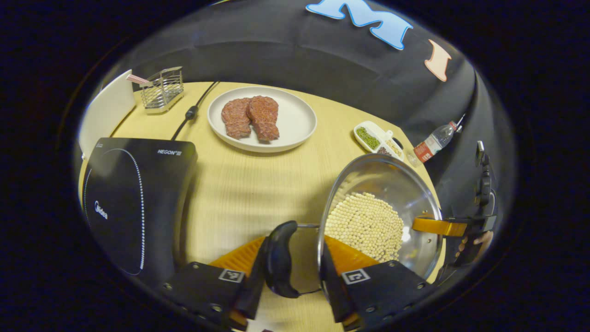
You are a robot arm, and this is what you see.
Say the depth of pixel (361, 79).
It's about 38.7cm away.
Does the gap between the lens and the plate @ (295, 119) exceed 20cm?
yes
distance from pixel (394, 177) to the plate @ (295, 119)?
Somewhere around 23.8cm.
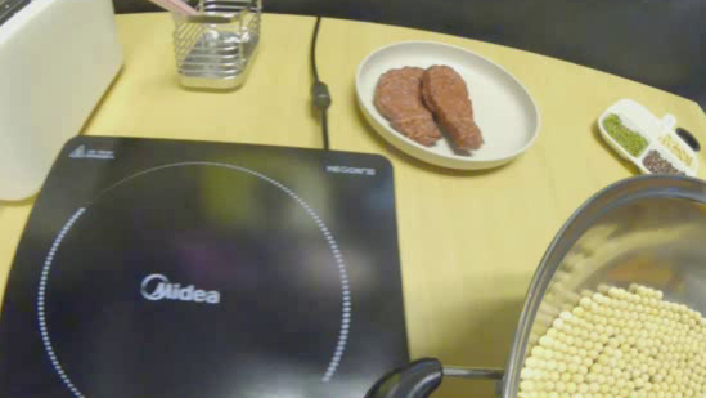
Say the depth of the black induction cooktop @ (184, 299).
It's about 23.9cm away.
Does the gap between the lens and pixel (283, 8) exceed 83cm?
no
distance from the black induction cooktop @ (184, 299) to pixel (567, 253)?
Somewhere around 22.0cm.
